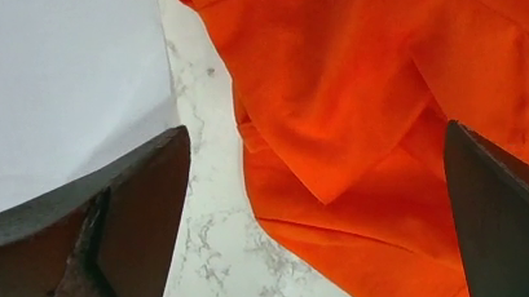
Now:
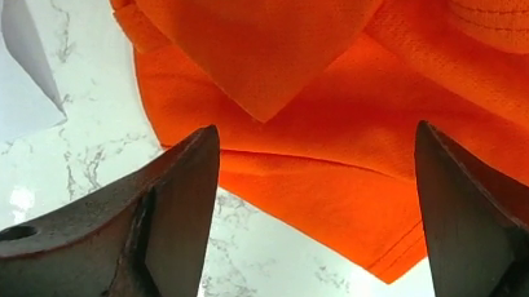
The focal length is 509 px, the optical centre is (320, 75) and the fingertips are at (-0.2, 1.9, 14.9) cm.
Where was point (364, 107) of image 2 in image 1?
[400, 200]
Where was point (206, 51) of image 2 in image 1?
[291, 153]
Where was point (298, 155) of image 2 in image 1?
[351, 232]
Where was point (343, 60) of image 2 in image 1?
[384, 164]
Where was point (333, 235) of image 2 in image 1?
out of view
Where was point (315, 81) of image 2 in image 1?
[364, 177]
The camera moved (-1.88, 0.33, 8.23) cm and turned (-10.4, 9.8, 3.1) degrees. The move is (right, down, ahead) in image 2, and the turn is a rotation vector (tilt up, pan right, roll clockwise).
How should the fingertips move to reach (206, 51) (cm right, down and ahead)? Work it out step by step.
In image 1: (291, 153)
Lens distortion: small, but there's too little parallax to triangulate reliably
Depth ~ 15.2 cm
Right of the camera = (x - centre x) * depth / focal length = (206 - 320) * 15.2 / 509 = -3.4 cm
Down from the camera = (y - centre y) * depth / focal length = (51 - 75) * 15.2 / 509 = -0.7 cm
Offset = (right, down, depth) - fingertips = (-3.4, -0.7, 15.2) - (-0.2, 1.9, 14.9) = (-3.2, -2.6, 0.3) cm
Is that point where the fingertips would close? no
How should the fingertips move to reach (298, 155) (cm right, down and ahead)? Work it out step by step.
In image 1: (351, 232)
Lens distortion: small
Without the rotation = (351, 232) rotated by (10.4, -9.8, -3.1) degrees = (270, 136)
Shift in x = 270 - 298 = -28 px
Pixels from centre = 270 - 320 = -50 px
Depth = (focal length * move right - pixels from centre * move ahead) / shift = (509 * (-1.88) - (-50) * 8.23) / (-28) = (-956.92 - (-411.5)) / (-28) = -545.42 / (-28) = 19.5 cm
Right of the camera = (x - centre x) * depth / focal length = (298 - 320) * 19.5 / 509 = -0.8 cm
Down from the camera = (y - centre y) * depth / focal length = (155 - 75) * 19.5 / 509 = 3.1 cm
Offset = (right, down, depth) - fingertips = (-0.8, 3.1, 19.5) - (-0.2, 1.9, 14.9) = (-0.6, 1.2, 4.6) cm
Is that point where the fingertips would close? no
